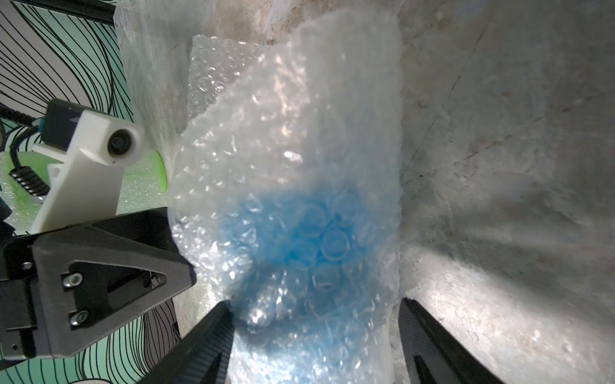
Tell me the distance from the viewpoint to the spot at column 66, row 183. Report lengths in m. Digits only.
0.131

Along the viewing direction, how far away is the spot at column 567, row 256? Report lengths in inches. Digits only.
3.2

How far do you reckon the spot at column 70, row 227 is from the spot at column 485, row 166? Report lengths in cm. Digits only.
21.9

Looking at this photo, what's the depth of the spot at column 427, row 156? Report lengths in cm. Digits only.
10.5

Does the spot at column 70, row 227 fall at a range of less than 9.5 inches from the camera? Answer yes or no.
yes

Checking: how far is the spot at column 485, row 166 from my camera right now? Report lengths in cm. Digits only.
9.1

